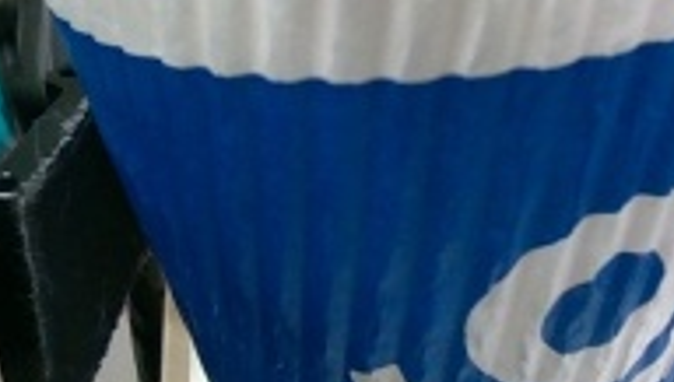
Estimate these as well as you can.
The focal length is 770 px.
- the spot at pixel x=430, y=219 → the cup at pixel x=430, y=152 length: 0.7 centimeters
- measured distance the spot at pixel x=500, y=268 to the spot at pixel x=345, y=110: 2.1 centimeters
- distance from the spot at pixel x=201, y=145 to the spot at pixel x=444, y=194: 2.1 centimeters
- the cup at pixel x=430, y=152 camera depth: 6.0 centimeters
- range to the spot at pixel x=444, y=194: 6.2 centimeters
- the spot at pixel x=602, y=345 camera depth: 7.7 centimeters
